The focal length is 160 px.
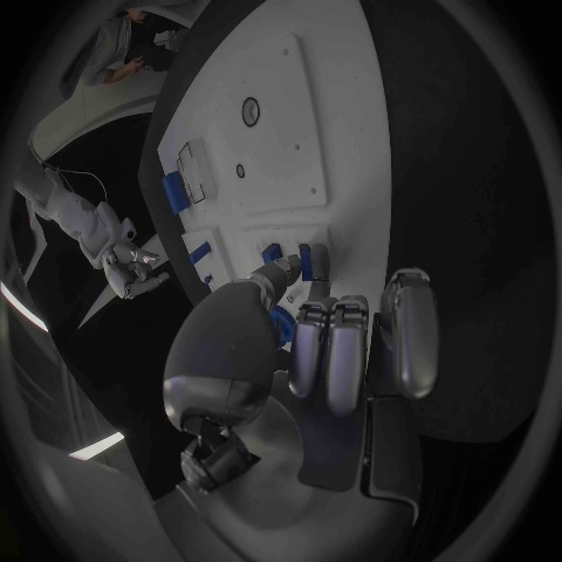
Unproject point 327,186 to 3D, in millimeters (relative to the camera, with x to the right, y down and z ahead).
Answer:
(34, -58, 112)

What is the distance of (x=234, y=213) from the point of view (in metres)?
0.197

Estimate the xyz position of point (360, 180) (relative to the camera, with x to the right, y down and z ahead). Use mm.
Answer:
(55, -58, 100)

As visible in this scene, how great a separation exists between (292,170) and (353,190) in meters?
0.050

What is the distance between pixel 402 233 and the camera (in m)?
0.101

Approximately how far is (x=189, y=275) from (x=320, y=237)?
0.485 meters

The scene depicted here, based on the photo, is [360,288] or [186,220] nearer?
[360,288]

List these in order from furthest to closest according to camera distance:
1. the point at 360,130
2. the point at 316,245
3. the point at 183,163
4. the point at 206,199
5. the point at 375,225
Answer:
the point at 206,199, the point at 183,163, the point at 316,245, the point at 375,225, the point at 360,130

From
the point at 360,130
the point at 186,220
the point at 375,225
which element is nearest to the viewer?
the point at 360,130

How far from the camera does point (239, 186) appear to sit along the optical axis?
0.158 metres

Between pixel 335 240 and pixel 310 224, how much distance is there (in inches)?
0.99

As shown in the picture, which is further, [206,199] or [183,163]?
[206,199]

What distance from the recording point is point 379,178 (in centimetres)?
9.1

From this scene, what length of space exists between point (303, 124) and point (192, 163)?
15.5 centimetres

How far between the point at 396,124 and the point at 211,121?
185 mm

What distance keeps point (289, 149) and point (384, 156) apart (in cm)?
7.0

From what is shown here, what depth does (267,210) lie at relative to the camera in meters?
0.153

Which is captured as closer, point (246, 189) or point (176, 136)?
point (246, 189)

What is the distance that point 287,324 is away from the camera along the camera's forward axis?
233mm

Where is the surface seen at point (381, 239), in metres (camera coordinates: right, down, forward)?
(0.077, -0.027, 0.111)

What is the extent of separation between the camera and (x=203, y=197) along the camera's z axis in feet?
0.600

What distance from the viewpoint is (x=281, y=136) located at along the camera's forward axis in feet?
0.349

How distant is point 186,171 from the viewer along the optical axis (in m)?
0.184
